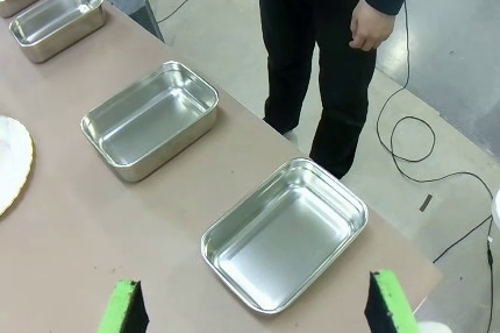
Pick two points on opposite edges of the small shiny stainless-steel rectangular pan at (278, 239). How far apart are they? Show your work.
Physical span ≈ 18.6 cm
Opposite edges: (229, 286), (338, 181)
Span in pixels = √((338 − 229)² + (286 − 181)²) = 151 px
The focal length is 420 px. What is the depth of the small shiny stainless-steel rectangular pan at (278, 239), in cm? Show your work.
Distance from the camera = focal length × physical span / span in pixels = 420 × 18.6 / 151 = 51.7 cm
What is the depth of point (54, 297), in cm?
49.9
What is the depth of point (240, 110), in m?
0.64
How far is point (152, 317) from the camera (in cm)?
48.4
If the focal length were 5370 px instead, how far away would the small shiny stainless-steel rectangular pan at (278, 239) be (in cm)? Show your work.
Distance from the camera = focal length × physical span / span in pixels = 5370 × 18.6 / 151 = 661.5 cm
